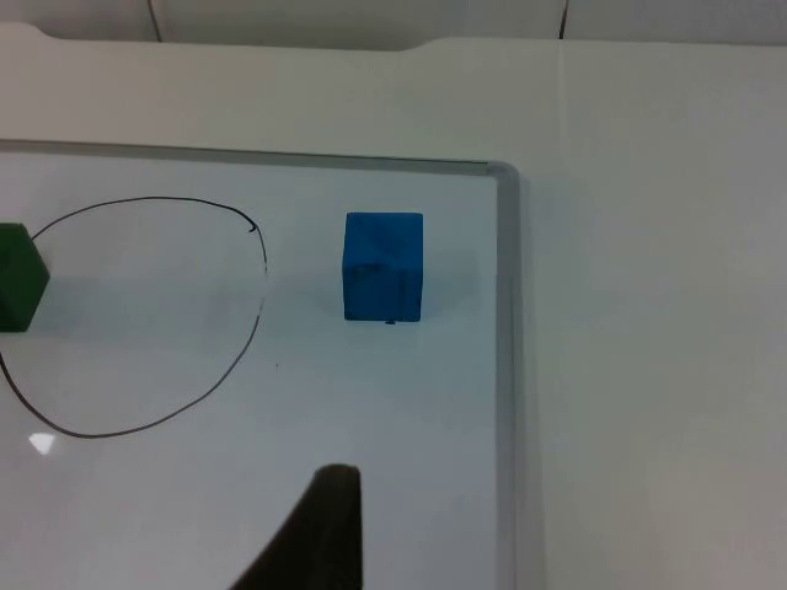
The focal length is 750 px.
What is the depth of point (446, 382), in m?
0.450
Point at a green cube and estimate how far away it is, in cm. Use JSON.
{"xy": [19, 277], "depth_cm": 45.7}
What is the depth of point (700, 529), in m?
0.392
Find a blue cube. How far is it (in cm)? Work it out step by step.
Pixel: (383, 266)
Opposite edges: (382, 213), (382, 321)
Size in pixels = 321 - 213 = 108 px
Actual size ~ 6.9 cm
Depth = focal length * actual size / size in pixels = 750 * 6.9 / 108 = 47.9 cm
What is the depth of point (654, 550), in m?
0.384
